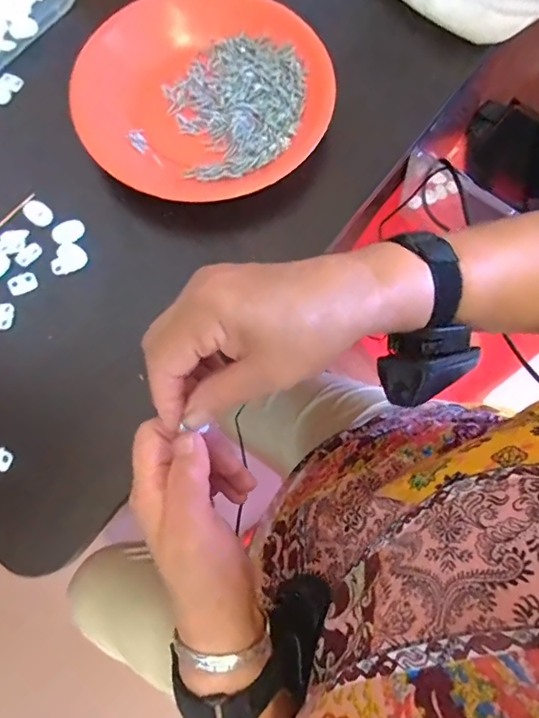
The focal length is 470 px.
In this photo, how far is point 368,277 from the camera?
239mm

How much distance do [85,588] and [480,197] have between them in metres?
0.664

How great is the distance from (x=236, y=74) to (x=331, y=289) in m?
0.252

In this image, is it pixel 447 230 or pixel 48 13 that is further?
pixel 447 230

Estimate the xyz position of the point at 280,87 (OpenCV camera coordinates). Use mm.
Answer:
(8, -214, 371)

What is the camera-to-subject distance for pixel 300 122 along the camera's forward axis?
362mm

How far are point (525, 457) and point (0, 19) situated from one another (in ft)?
1.644

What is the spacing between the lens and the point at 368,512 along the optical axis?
0.300 metres

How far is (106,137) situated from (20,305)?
5.70 inches

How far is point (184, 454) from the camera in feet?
0.824

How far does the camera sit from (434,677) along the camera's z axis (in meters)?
0.194

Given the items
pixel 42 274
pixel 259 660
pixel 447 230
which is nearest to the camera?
pixel 259 660

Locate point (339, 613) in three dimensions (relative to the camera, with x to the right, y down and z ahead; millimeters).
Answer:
(41, 151, 275)

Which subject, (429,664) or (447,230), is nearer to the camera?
(429,664)

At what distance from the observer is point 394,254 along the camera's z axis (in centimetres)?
25.4

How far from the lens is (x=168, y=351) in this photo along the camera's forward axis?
224mm

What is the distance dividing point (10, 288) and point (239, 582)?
256 mm

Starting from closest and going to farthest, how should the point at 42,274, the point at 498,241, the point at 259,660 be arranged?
the point at 259,660, the point at 498,241, the point at 42,274

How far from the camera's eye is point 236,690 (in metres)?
0.241

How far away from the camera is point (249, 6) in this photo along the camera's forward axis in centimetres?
38.2

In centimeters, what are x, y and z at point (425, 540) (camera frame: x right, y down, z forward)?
(7.8, 9.1, 23.3)

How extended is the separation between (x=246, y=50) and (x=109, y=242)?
0.196 metres

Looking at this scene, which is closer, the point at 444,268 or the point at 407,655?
the point at 407,655
